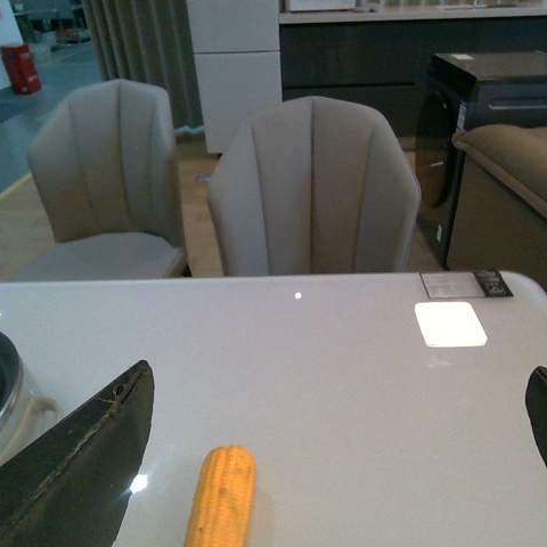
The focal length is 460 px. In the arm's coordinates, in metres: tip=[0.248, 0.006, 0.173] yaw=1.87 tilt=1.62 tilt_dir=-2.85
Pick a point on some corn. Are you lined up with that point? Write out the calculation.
Corn: at (222, 496)
Going straight down, the gripper lands: below the image
Error right in the image ≈ -0.083 m
Error up in the image ≈ 0.178 m
Image right, in the arm's axes = (cos(yaw), sin(yaw)) = (cos(1.87), sin(1.87)) = (-0.295, 0.956)
Image up, in the arm's axes = (-sin(yaw), cos(yaw)) = (-0.956, -0.295)
Move = error right * image right + error up * image up = -0.083 * (-0.295, 0.956) + 0.178 * (-0.956, -0.295) = (-0.146, -0.132) m
New position = tip + move = (0.248, 0.006) + (-0.146, -0.132) = (0.102, -0.126) m
Distance to move = sqrt((-0.146)^2 + (-0.132)^2) = 0.197 m
Lined up (within 0.02 m)? 0.197 >= 0.02, so no
